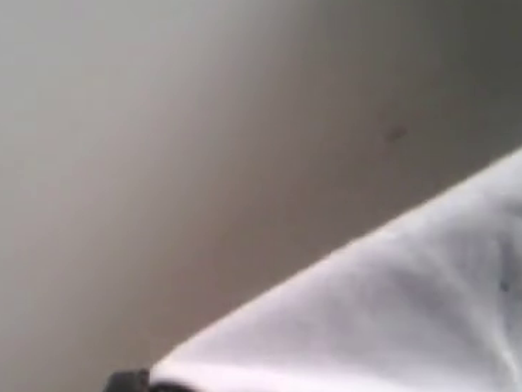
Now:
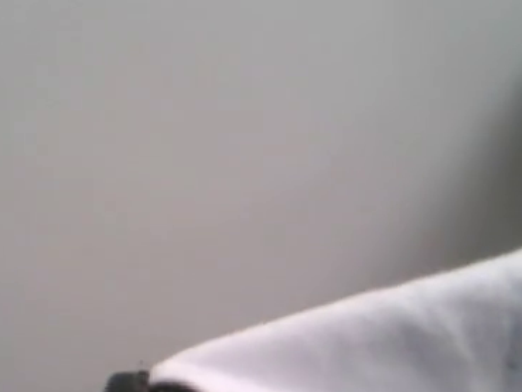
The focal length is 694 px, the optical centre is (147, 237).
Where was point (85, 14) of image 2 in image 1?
out of view
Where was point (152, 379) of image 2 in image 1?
on the gripper
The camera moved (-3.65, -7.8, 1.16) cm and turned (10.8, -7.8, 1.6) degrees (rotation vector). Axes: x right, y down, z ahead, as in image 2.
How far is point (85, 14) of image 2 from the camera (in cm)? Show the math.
Match in image 1: out of view, so can't triangulate
Depth by eye ≈ 45.3 cm
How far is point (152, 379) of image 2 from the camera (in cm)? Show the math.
Match in image 1: it moves with the camera, so can't triangulate
Depth by eye ≈ 11.3 cm
